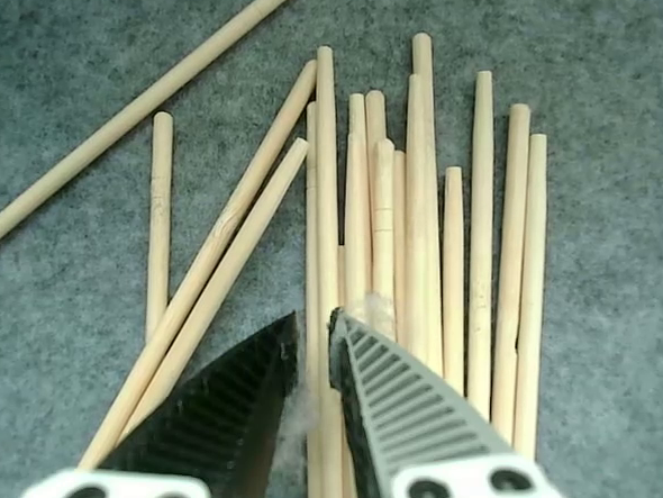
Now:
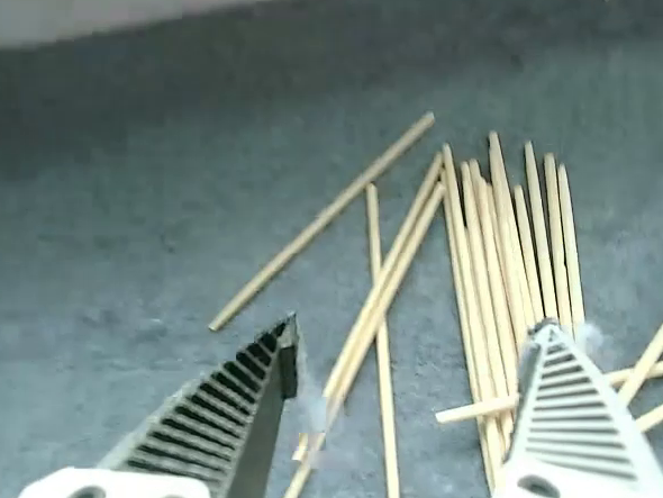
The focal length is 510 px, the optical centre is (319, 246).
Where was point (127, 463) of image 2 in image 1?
on the gripper
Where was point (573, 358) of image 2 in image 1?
on the gripper
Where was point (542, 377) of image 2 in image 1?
on the gripper
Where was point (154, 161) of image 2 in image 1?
out of view
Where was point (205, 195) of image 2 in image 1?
out of view
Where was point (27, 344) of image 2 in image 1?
out of view
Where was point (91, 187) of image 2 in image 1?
out of view
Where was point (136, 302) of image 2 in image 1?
out of view
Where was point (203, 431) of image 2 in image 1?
on the gripper
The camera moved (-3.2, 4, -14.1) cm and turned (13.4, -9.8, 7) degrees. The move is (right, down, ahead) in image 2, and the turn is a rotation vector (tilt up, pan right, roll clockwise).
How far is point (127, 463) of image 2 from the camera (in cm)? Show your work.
Same point in image 1: it moves with the camera, so can't triangulate
Estimated depth ≈ 8.2 cm
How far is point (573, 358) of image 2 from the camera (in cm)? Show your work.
Same point in image 1: it moves with the camera, so can't triangulate
Estimated depth ≈ 10.1 cm
